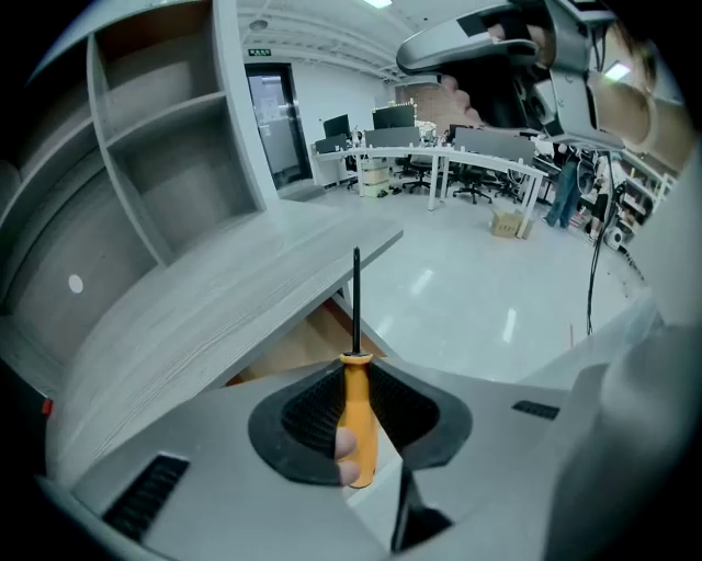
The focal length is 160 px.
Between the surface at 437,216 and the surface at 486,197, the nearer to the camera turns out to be the surface at 437,216.
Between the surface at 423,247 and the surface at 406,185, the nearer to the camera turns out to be the surface at 423,247.
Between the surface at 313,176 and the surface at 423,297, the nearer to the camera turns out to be the surface at 423,297.
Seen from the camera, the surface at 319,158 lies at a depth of 2.7 m.
